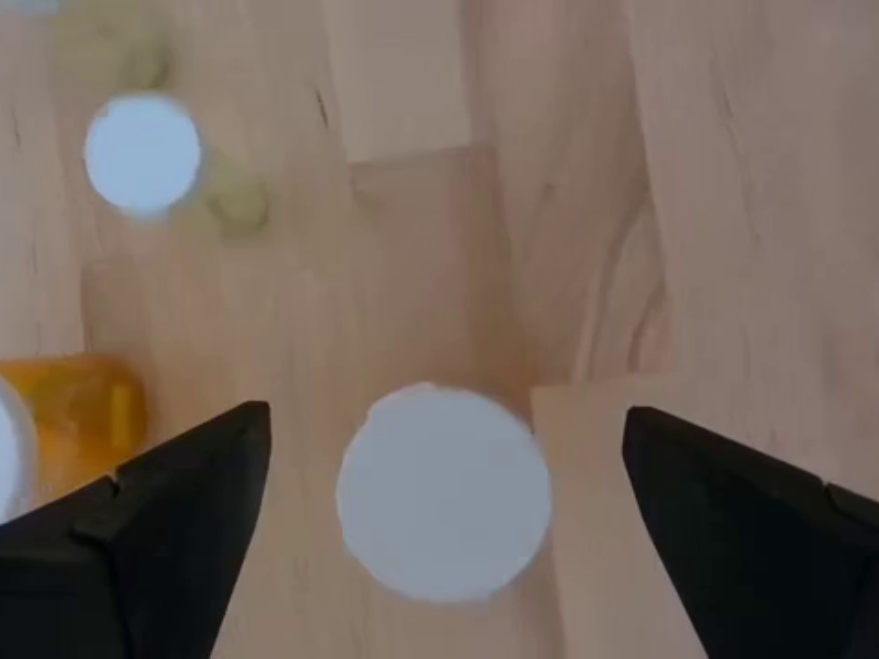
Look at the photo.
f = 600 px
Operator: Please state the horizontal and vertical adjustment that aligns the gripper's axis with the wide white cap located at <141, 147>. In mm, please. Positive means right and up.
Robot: (-69, 50)
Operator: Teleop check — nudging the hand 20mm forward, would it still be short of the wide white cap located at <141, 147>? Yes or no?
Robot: Yes
